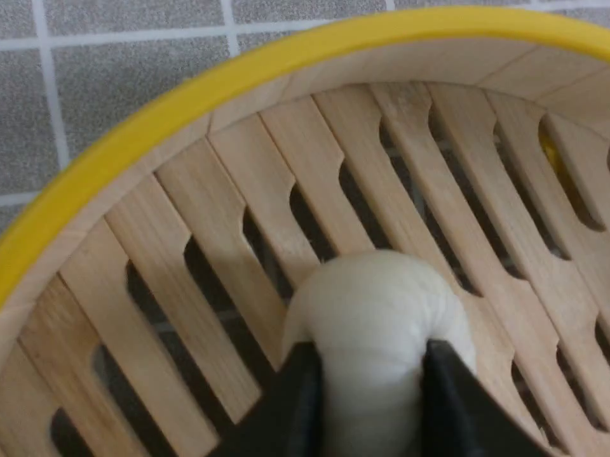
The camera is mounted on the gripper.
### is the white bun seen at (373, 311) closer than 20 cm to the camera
yes

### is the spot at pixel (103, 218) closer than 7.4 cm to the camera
no

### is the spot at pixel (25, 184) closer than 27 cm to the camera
yes

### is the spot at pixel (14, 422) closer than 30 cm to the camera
yes

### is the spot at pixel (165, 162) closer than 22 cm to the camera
yes

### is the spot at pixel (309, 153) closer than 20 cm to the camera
yes

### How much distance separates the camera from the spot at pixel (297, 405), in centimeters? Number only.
9.0

